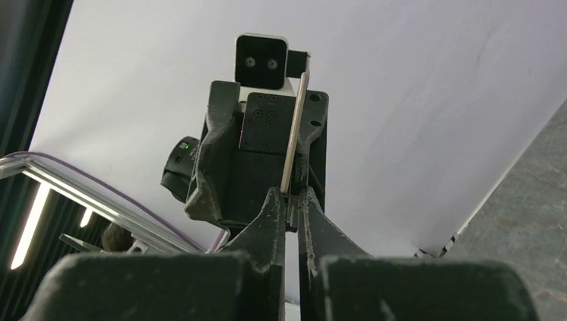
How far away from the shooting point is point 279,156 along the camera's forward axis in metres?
0.222

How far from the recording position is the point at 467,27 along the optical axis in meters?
0.612

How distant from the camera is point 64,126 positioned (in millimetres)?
781

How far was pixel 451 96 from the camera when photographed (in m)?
0.650

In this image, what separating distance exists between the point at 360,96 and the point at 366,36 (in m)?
0.120

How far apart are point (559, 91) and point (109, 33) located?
3.004 ft

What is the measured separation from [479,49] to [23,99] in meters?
2.686

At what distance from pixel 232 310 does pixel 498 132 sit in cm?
77.1

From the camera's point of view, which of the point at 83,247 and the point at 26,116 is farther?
the point at 26,116

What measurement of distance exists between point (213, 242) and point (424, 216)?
1.629ft

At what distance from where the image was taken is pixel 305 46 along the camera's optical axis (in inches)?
26.04

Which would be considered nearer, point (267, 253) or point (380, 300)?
point (380, 300)

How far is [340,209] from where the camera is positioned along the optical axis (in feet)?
2.455

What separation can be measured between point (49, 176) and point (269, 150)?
787 mm

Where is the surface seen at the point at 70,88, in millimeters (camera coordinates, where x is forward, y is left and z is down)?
(752, 479, -162)

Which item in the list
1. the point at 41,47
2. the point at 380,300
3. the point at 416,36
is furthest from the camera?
the point at 41,47

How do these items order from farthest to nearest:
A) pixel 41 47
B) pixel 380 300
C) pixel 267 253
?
pixel 41 47
pixel 267 253
pixel 380 300

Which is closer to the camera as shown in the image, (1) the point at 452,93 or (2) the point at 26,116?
(1) the point at 452,93

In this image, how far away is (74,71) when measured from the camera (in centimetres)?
73.9

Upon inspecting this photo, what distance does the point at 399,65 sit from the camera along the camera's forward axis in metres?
0.648

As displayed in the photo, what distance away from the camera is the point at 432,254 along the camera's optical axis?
74.6 cm

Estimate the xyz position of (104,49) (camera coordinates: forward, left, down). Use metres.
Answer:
(0.716, 0.385, -0.240)

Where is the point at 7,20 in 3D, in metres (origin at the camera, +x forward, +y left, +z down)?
(1.936, 1.582, -0.803)
